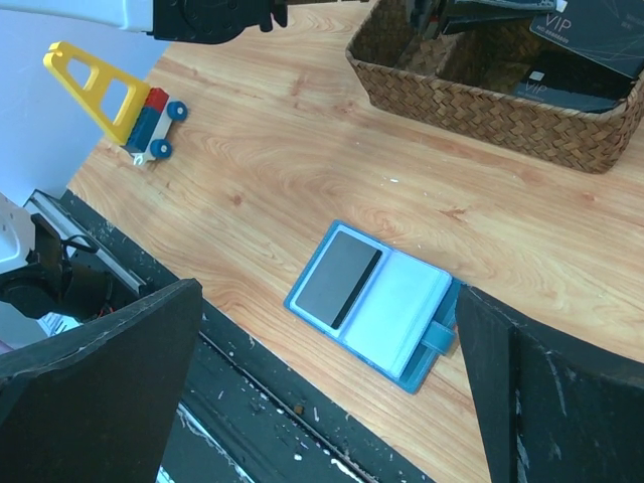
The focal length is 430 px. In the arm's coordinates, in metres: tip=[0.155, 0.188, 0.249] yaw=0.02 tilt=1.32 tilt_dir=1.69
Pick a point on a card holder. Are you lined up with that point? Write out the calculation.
Card holder: at (375, 299)
Going straight down, the gripper lands at: (454, 374)
Offset right in the image ≈ -0.060 m
Offset up in the image ≈ 0.066 m
Image right, in the arm's axes = (cos(yaw), sin(yaw)) = (cos(0.02), sin(0.02)) = (1.000, 0.020)
Image up, in the arm's axes = (-sin(yaw), cos(yaw)) = (-0.020, 1.000)
Move = offset right × image right + offset up × image up = -0.060 × (1.000, 0.020) + 0.066 × (-0.020, 1.000) = (-0.061, 0.065) m
Target = tip + move = (0.155, 0.188) + (-0.061, 0.065) = (0.094, 0.253) m
Length of the move = √((-0.061)² + 0.065²) = 0.089 m
Lined up (within 0.02 m)? 0.089 ≥ 0.02, so no
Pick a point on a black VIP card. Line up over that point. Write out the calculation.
Black VIP card: at (610, 30)
Going straight down, the gripper lands at: (454, 374)
Offset right in the image ≈ 0.153 m
Offset up in the image ≈ 0.222 m
Image right, in the arm's axes = (cos(yaw), sin(yaw)) = (cos(0.02), sin(0.02)) = (1.000, 0.020)
Image up, in the arm's axes = (-sin(yaw), cos(yaw)) = (-0.020, 1.000)
Move = offset right × image right + offset up × image up = 0.153 × (1.000, 0.020) + 0.222 × (-0.020, 1.000) = (0.149, 0.225) m
Target = tip + move = (0.155, 0.188) + (0.149, 0.225) = (0.304, 0.413) m
Length of the move = √(0.149² + 0.225²) = 0.270 m
Lined up to begin with (within 0.02 m)? 0.270 ≥ 0.02, so no
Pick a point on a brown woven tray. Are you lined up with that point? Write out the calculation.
Brown woven tray: at (438, 81)
Going straight down, the gripper lands at: (454, 374)
Offset right in the image ≈ 0.026 m (measured parallel to the ground, though from here the point appears left of the landing spot)
Offset up in the image ≈ 0.234 m
Image right, in the arm's axes = (cos(yaw), sin(yaw)) = (cos(0.02), sin(0.02)) = (1.000, 0.020)
Image up, in the arm's axes = (-sin(yaw), cos(yaw)) = (-0.020, 1.000)
Move = offset right × image right + offset up × image up = 0.026 × (1.000, 0.020) + 0.234 × (-0.020, 1.000) = (0.021, 0.235) m
Target = tip + move = (0.155, 0.188) + (0.021, 0.235) = (0.176, 0.423) m
Length of the move = √(0.021² + 0.235²) = 0.236 m
Lined up (within 0.02 m)? 0.236 ≥ 0.02, so no
